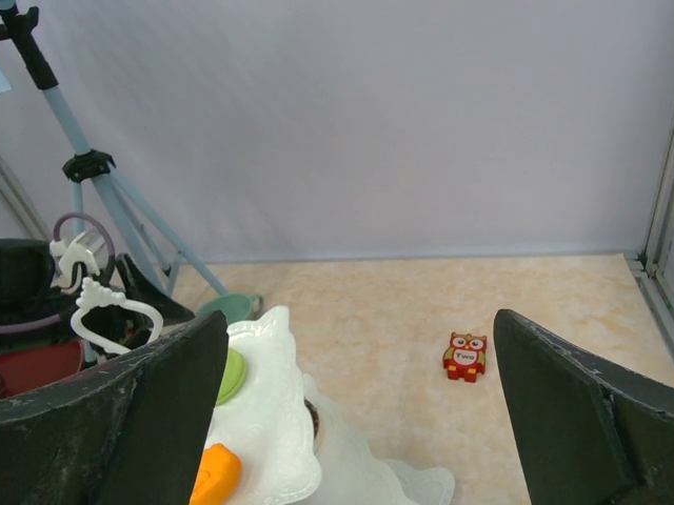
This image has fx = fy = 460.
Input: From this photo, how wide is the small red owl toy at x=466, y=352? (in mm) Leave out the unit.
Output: 54
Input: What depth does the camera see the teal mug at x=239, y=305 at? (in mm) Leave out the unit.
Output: 702
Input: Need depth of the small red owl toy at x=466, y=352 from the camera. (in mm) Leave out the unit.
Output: 600
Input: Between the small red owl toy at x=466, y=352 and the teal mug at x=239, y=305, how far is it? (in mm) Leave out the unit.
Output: 348
